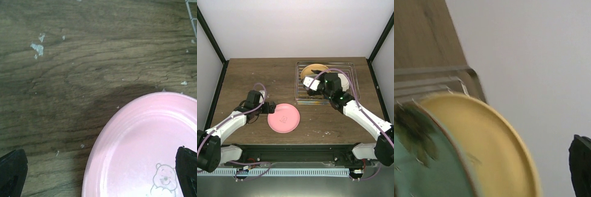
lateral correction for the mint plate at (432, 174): 0.037 meters left.
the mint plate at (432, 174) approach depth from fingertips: 0.108 meters.
